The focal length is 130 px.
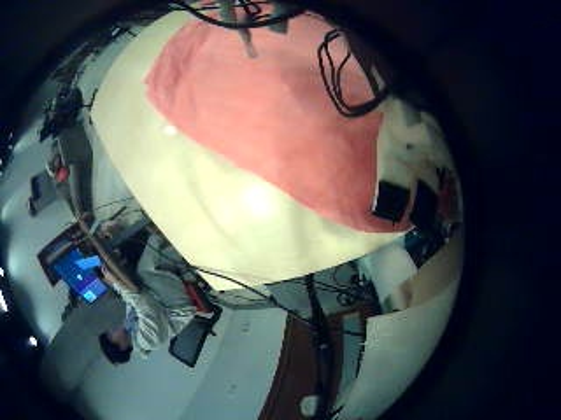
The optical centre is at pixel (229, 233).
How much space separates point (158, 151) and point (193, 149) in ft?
0.26

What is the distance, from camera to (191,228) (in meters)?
0.27

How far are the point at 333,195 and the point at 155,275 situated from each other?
3.393 ft

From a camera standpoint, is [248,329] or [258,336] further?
[248,329]

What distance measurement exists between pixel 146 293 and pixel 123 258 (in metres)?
1.17

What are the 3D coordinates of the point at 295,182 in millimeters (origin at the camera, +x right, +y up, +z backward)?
(65, 50, -116)

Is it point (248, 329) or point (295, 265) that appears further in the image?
point (248, 329)

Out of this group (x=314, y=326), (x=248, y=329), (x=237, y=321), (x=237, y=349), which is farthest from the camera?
(x=237, y=321)

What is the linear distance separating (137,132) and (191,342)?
146.4cm

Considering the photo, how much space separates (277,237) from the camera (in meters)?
0.21

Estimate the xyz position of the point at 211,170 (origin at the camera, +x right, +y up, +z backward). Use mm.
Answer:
(-27, 95, -186)

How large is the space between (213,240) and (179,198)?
106 mm

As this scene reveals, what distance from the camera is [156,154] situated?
0.20m

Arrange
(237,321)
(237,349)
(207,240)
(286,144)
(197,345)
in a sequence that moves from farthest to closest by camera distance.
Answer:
(237,321) → (237,349) → (197,345) → (207,240) → (286,144)

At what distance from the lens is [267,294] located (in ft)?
5.02

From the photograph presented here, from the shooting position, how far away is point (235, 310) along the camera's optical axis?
6.258 ft

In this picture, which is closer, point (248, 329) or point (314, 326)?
point (314, 326)

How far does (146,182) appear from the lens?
9.65 inches

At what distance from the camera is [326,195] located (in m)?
0.11

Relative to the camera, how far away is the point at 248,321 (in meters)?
1.58

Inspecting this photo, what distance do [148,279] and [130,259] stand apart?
1044mm

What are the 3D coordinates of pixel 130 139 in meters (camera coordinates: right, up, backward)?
(-0.212, 0.202, -0.196)

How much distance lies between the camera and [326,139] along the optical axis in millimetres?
93
